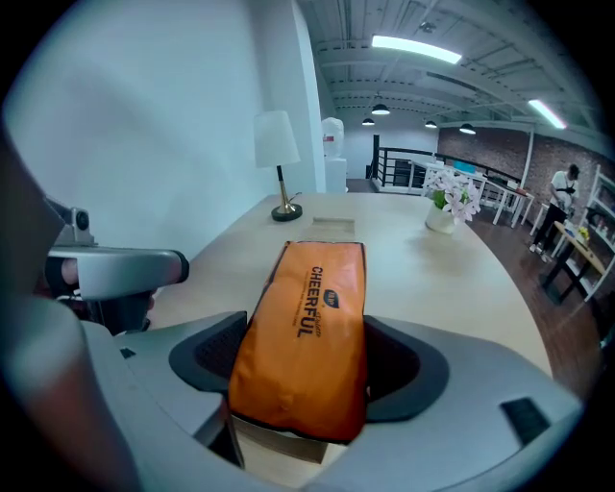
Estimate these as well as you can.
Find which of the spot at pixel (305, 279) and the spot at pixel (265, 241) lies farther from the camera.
the spot at pixel (265, 241)
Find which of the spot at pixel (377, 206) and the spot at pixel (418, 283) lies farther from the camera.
the spot at pixel (377, 206)
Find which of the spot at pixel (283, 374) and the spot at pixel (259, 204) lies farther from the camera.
the spot at pixel (259, 204)
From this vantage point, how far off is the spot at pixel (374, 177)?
136.3 inches
